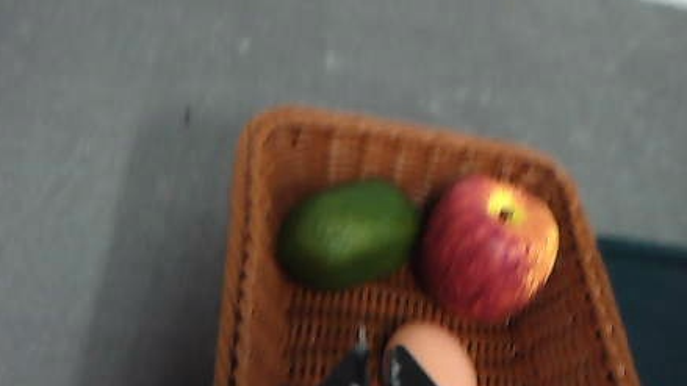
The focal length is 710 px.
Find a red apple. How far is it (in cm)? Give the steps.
Location: (492, 235)
Opposite edges: (456, 311), (518, 188)
Size in pixels = √((518 − 456)² + (311 − 188)²) = 138 px
Physical size ≈ 7.5 cm
Distance from the camera = focal length × physical size ÷ size in pixels = 710 × 7.5 ÷ 138 = 38.6 cm
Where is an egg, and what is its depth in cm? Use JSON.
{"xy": [438, 352], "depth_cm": 33.9}
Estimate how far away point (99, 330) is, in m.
0.352
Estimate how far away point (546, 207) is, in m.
0.415
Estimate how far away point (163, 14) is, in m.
0.512
